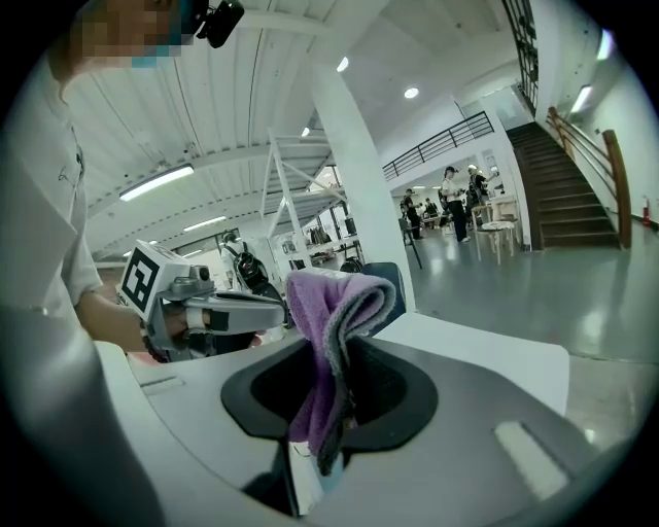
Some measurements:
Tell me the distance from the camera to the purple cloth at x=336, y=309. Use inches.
I'd estimate 3.8 in.
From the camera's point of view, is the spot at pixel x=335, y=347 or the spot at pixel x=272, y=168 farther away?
That's the spot at pixel x=272, y=168.
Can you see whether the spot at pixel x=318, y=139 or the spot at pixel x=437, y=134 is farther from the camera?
The spot at pixel x=437, y=134, by depth.
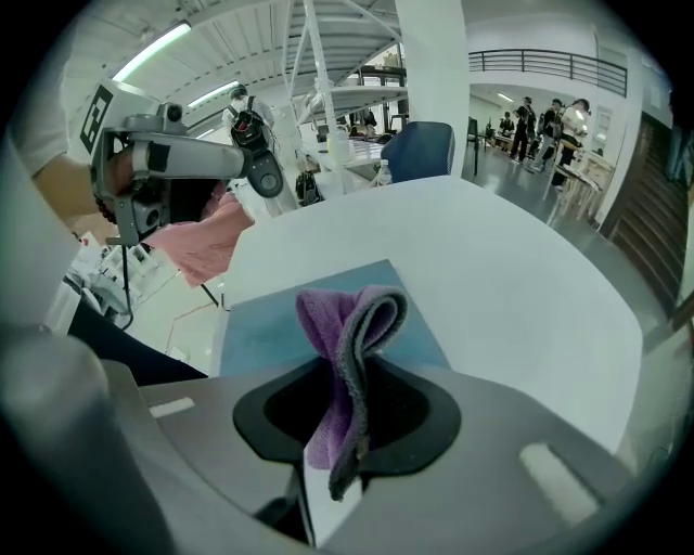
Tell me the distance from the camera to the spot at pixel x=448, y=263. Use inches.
I'd estimate 7.5 in.
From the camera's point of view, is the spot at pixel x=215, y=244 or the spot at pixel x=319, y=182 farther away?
That's the spot at pixel x=319, y=182.
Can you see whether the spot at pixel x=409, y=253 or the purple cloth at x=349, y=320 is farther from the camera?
The spot at pixel x=409, y=253, by depth.
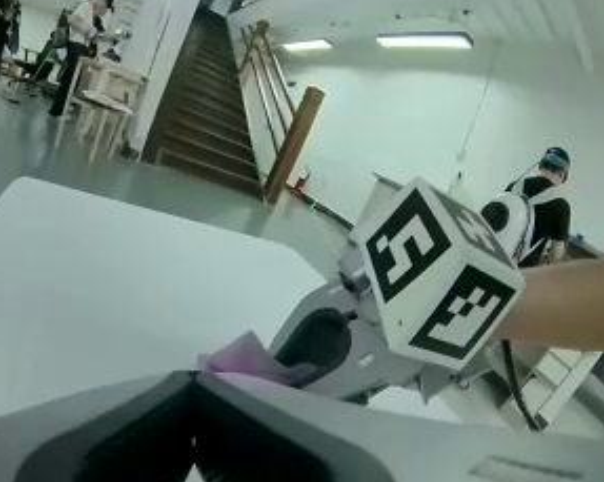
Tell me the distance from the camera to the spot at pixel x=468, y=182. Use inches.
I'd estimate 122.8 in.
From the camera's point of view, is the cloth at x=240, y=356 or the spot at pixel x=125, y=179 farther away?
That's the spot at pixel x=125, y=179.
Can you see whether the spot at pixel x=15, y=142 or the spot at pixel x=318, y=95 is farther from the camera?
The spot at pixel x=318, y=95, by depth.
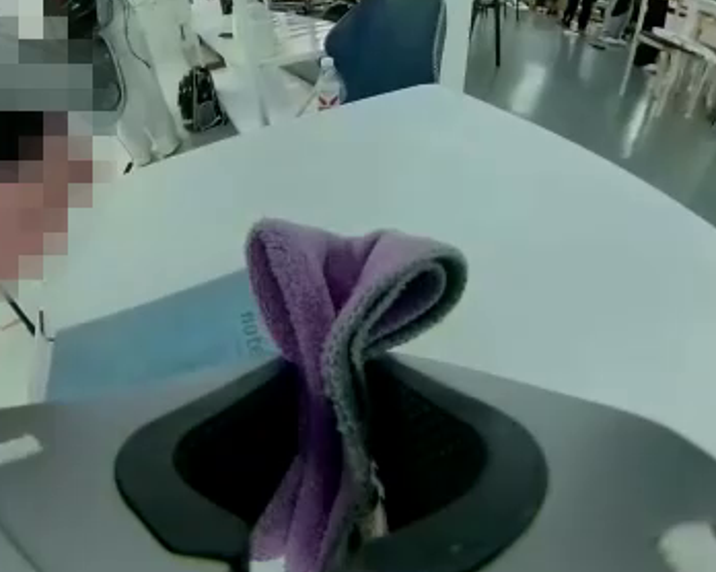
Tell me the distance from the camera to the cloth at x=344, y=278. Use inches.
I'd estimate 4.2 in.
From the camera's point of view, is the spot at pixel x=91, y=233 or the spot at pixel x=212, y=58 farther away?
That's the spot at pixel x=212, y=58.
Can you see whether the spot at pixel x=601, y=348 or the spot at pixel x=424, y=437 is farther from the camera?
The spot at pixel x=601, y=348, by depth.
